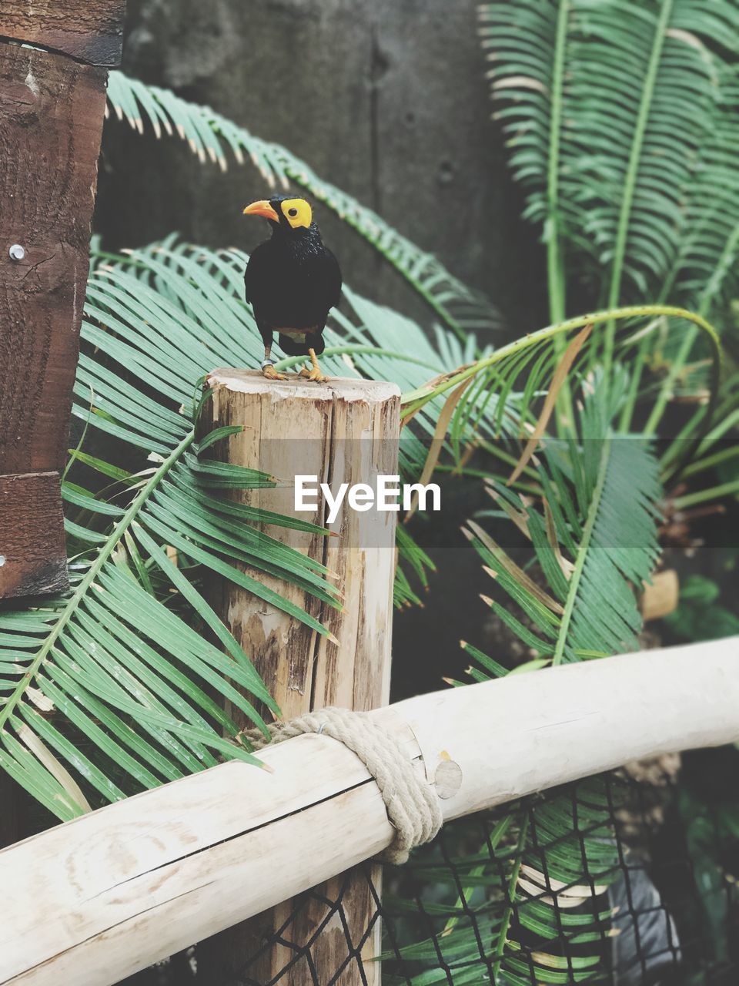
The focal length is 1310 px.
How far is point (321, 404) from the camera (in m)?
1.333
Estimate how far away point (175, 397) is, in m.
1.514
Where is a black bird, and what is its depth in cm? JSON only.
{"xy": [291, 284], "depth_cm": 134.0}
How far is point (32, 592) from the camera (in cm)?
134.0
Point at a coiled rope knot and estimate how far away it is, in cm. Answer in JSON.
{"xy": [382, 767], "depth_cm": 128.1}
